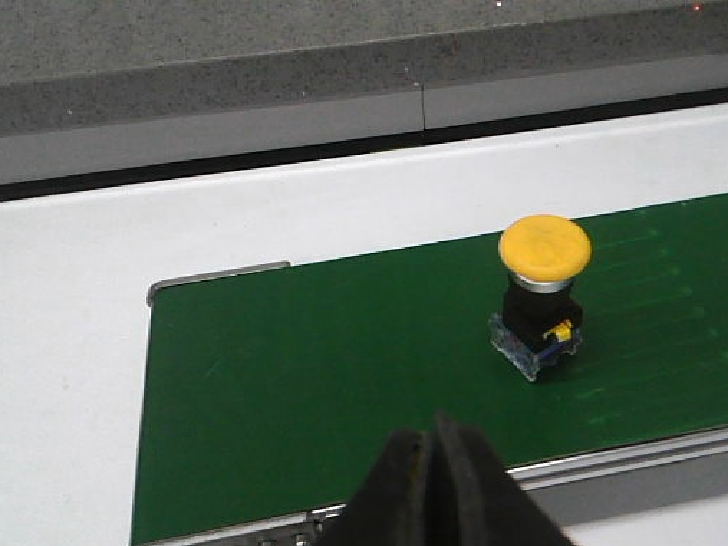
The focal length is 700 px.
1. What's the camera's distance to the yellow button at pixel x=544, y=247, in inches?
10.9 in
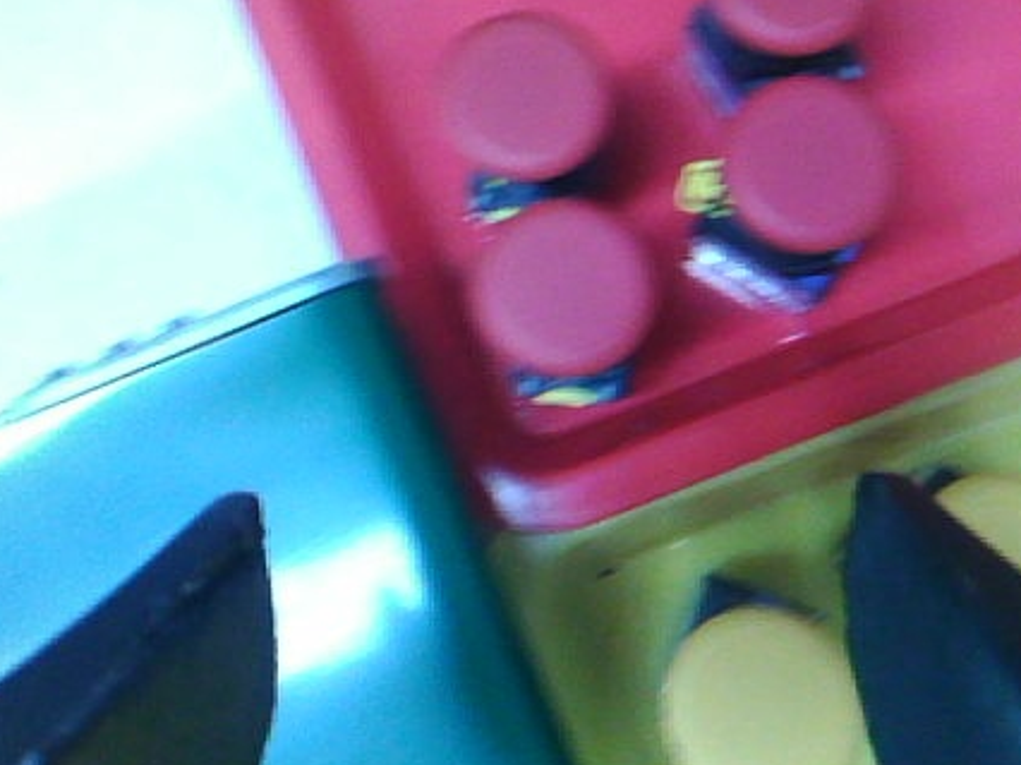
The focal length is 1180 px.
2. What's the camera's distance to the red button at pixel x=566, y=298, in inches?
9.6 in
